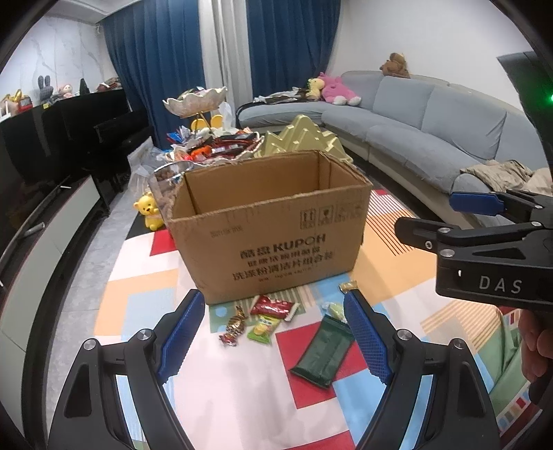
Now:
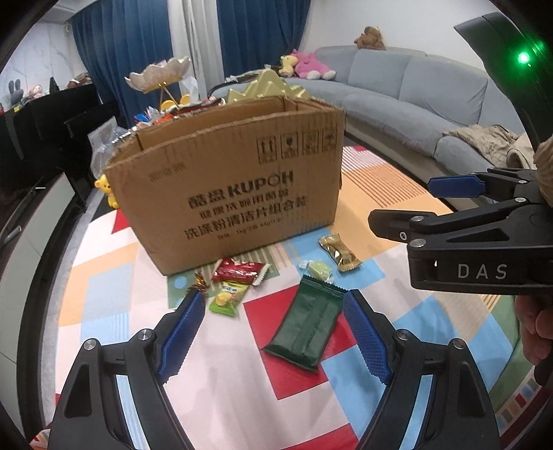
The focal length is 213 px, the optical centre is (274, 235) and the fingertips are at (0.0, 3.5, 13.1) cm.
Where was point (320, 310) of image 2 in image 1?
[335, 343]
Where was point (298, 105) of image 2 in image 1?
[332, 163]
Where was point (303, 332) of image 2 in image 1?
[321, 359]
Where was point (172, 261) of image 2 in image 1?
[216, 294]
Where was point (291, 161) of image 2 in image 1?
[325, 227]
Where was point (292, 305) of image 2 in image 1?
[315, 338]
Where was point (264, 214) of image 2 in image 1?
[298, 264]
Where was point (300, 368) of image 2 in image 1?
[316, 386]
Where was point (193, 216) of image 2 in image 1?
[242, 264]
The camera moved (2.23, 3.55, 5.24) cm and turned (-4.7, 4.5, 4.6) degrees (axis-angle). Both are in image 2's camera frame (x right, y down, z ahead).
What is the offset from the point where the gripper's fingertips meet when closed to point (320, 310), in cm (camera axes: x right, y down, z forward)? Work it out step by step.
Match in image 1: (335, 343)
Lens distortion: too large to triangulate
Estimated depth ~ 18.9 cm
Right of the camera ~ 4.3 cm
Down from the camera ~ 7.1 cm
From the fingertips = (right, down, depth) - fingertips = (4.3, 7.1, 18.9) - (0.0, 3.5, 13.1) = (4.3, 3.6, 5.8) cm
Would closing now pinch that exact spot? no
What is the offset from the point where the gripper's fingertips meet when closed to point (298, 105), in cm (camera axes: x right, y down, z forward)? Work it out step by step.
Match in image 1: (332, 163)
Lens distortion: too large to triangulate
Estimated depth ~ 25.2 cm
Right of the camera ~ 3.4 cm
Down from the camera ~ -17.8 cm
From the fingertips = (right, down, depth) - fingertips = (3.4, -17.8, 25.2) - (0.0, 3.5, 13.1) = (3.4, -21.3, 12.1) cm
Would closing now pinch that exact spot? no
